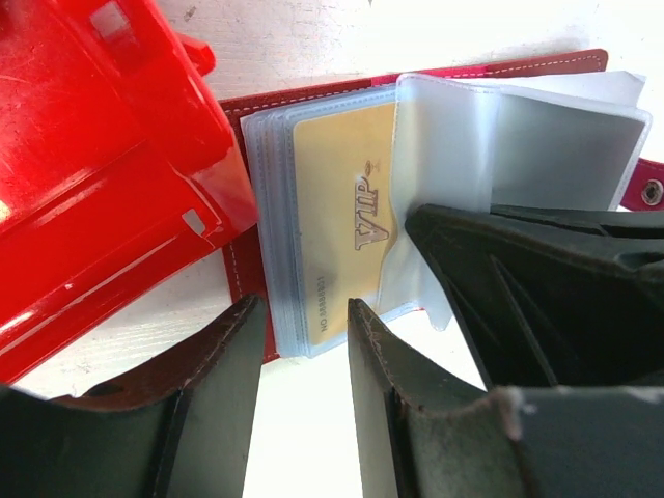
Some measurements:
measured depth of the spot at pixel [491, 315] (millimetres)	148
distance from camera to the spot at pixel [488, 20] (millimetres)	158
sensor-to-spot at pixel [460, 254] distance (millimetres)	152
